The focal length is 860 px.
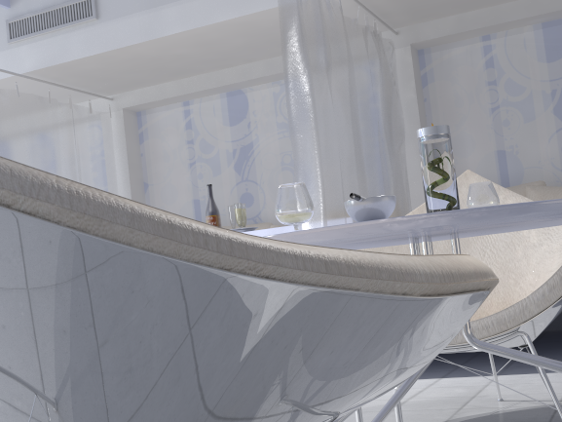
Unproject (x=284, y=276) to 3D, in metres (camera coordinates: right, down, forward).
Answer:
(0.00, 0.06, 0.77)

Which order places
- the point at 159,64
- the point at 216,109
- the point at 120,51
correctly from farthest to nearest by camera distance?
the point at 216,109 > the point at 159,64 > the point at 120,51

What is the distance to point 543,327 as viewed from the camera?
2.34 metres

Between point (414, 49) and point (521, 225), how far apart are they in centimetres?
429

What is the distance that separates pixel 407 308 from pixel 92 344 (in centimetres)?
32

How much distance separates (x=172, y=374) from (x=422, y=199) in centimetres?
489

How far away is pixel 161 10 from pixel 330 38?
52.1 inches

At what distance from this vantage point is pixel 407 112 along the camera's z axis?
5.63 metres

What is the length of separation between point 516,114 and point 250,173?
6.11 feet

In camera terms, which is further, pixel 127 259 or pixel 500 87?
pixel 500 87

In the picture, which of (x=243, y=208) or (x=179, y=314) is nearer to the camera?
(x=179, y=314)

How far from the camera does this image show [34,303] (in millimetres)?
765

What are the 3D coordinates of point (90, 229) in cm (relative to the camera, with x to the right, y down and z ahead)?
(-16, 2, 72)

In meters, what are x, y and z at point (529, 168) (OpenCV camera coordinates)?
(1.54, -0.27, 5.53)

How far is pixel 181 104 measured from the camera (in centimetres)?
650

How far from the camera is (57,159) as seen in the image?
5772 millimetres

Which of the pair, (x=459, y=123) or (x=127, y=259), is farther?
(x=459, y=123)

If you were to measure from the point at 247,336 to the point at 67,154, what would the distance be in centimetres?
535

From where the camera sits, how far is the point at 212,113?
6393 millimetres

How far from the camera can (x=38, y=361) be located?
0.80 m

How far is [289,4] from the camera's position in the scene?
12.6 ft

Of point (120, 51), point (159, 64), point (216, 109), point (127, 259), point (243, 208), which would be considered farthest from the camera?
point (216, 109)

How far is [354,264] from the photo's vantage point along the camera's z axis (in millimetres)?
820
